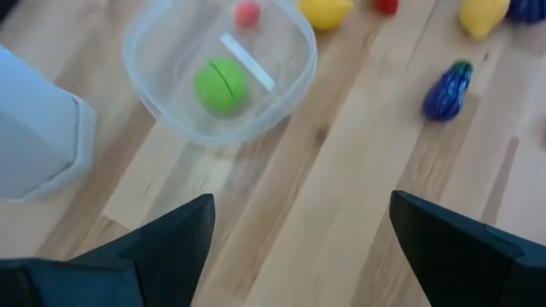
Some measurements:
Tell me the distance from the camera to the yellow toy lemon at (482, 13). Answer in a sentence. Its depth is about 291 millimeters.
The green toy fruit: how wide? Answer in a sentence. I'd estimate 51 millimeters.
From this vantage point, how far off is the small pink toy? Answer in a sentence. It's about 306 millimeters away.
